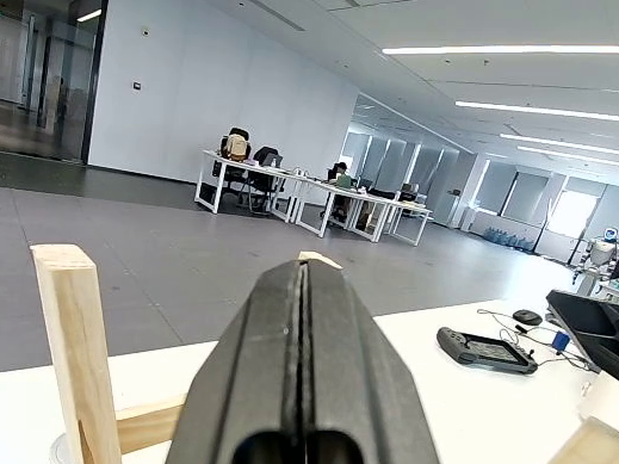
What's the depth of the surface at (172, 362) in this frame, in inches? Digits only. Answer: 18.1
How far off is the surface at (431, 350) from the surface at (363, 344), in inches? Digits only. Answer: 29.3
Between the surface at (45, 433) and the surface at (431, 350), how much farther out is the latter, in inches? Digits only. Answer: 16.1
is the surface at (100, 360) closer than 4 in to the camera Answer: no
